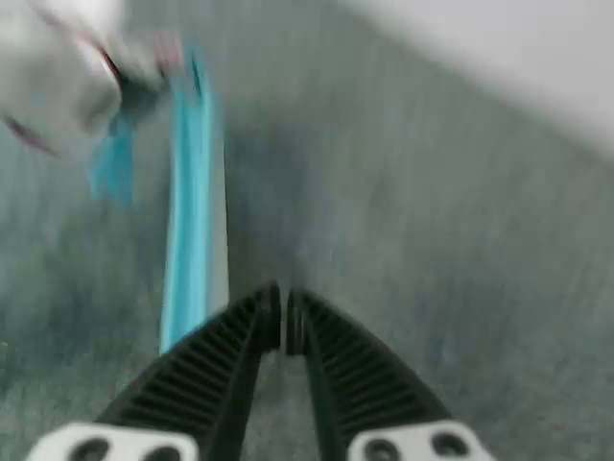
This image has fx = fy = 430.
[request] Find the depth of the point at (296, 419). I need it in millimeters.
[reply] I'd say 315 mm.
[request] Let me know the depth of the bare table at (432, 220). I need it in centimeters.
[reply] 39.5 cm.
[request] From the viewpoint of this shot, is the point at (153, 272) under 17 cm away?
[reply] no
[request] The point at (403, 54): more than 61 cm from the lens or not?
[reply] no
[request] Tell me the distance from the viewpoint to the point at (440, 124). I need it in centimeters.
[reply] 43.7 cm or so.
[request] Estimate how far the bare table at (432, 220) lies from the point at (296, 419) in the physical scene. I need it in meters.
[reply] They're about 0.205 m apart.
